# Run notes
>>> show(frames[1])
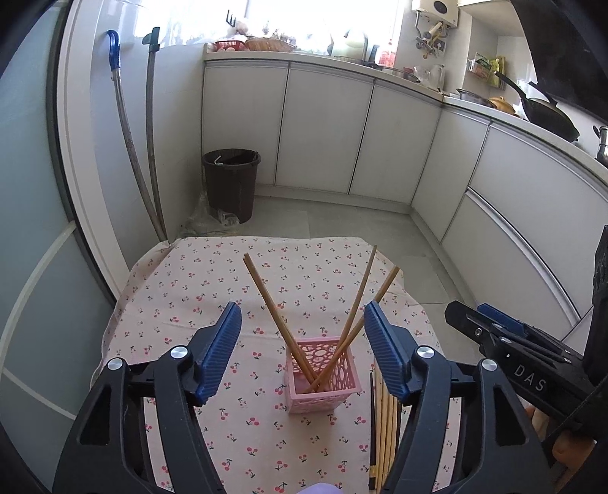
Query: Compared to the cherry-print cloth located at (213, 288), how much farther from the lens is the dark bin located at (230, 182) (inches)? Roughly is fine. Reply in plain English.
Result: The dark bin located at (230, 182) is farther from the camera than the cherry-print cloth located at (213, 288) by 18 inches.
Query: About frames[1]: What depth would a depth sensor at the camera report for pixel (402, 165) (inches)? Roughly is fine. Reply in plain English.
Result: Measured from the camera, pixel (402, 165) is 45 inches away.
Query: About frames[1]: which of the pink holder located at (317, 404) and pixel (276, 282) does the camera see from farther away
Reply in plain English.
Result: Of the pair the pink holder located at (317, 404) and pixel (276, 282), the one farther out is pixel (276, 282).
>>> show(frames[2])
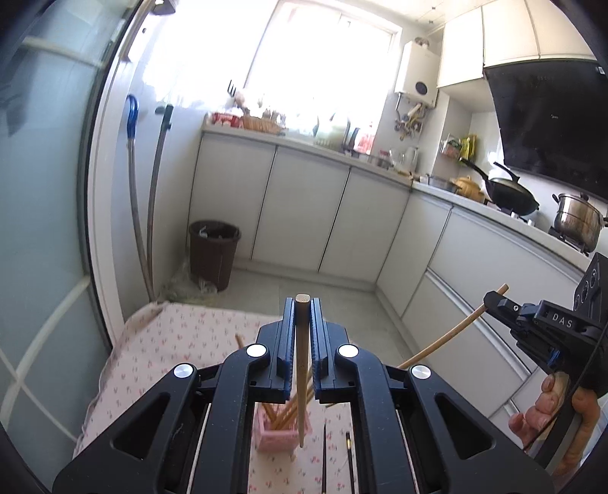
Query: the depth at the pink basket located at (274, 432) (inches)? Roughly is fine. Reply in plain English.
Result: The pink basket located at (274, 432) lies at roughly 10 inches from the camera.
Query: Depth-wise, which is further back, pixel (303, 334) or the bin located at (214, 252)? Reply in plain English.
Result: Of the two, pixel (303, 334) and the bin located at (214, 252), the farther is the bin located at (214, 252).
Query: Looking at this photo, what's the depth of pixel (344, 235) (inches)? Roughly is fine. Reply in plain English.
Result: Pixel (344, 235) has a depth from the camera of 52 inches.
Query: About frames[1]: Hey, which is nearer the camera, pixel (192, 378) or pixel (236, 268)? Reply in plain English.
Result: The nearer to the camera, of pixel (192, 378) and pixel (236, 268), is pixel (192, 378).
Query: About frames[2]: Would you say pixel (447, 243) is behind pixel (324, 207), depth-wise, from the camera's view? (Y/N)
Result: N.
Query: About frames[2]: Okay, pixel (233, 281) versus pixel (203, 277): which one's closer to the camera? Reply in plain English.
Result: For pixel (233, 281) versus pixel (203, 277), closer to the camera is pixel (203, 277).
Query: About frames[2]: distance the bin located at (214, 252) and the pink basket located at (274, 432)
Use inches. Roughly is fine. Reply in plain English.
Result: Between the bin located at (214, 252) and the pink basket located at (274, 432), the distance is 33 inches.
